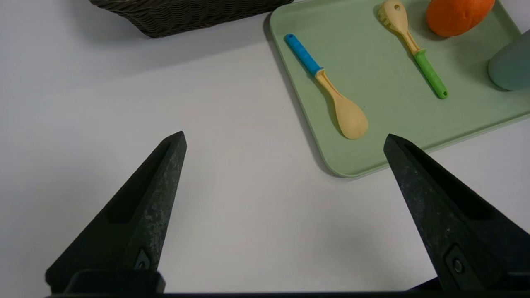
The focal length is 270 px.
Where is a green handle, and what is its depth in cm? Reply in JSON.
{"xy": [431, 77], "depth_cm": 38.3}
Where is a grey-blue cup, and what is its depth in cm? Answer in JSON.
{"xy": [508, 67], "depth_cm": 36.8}
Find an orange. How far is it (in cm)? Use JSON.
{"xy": [455, 15], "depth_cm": 36.4}
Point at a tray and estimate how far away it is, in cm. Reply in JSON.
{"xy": [363, 56], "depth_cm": 39.2}
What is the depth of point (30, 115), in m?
0.331
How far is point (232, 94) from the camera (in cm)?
36.1
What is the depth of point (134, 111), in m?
0.343
